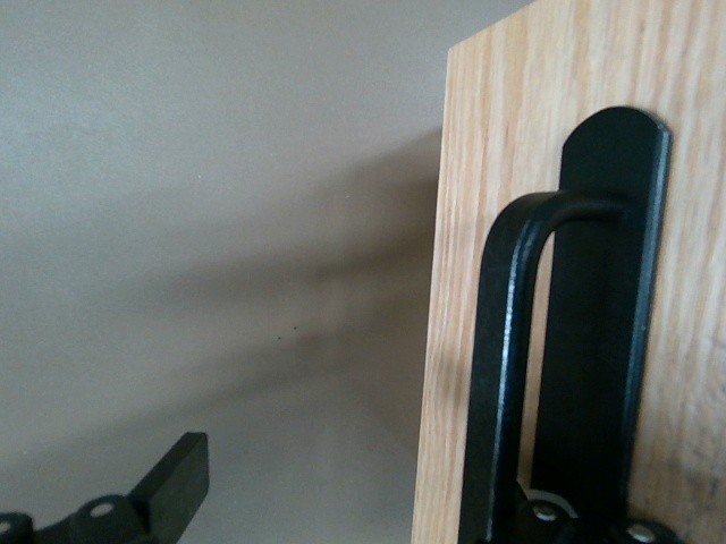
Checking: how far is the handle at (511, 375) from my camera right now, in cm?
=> 9.8 centimeters
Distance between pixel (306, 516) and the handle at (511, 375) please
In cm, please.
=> 34.7 centimeters
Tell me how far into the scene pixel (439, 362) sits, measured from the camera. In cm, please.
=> 18.1 centimeters
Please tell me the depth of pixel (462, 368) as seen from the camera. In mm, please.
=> 167 millimeters
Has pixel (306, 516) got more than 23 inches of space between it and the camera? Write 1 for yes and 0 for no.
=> 0
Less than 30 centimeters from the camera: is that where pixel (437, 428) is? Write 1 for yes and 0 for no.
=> 1
